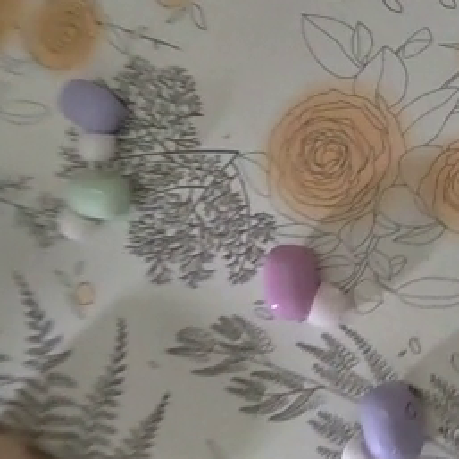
In the camera's image, would moving the pale green earbud near x=100, y=199 straight to the left head it toward the lavender-blue earbud near x=390, y=424? Format: JSON
=> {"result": "no"}
If the lavender-blue earbud near x=390, y=424 slides left in the image, does the sideways gap between it and the lavender earbud near x=90, y=104 get smaller? Format: JSON
=> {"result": "yes"}
